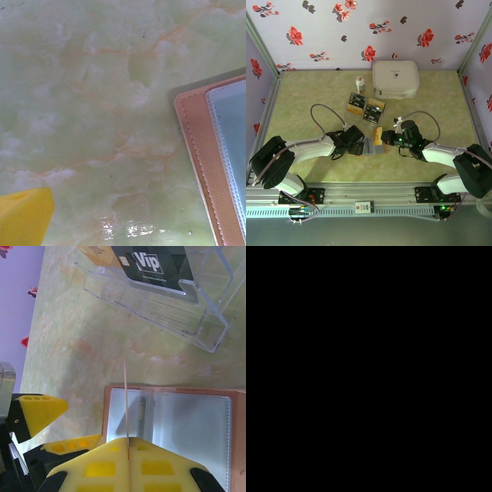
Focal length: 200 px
- Determine whether the gripper is lined up with the open card holder at 196,148 to a tolerance of 1.4 centimetres. Reply YES or NO.
= NO
- What distance along the pointing axis separates the jaws from the open card holder at 196,148 in centimeters? Roughly is fine. Leave out the unit.
= 2
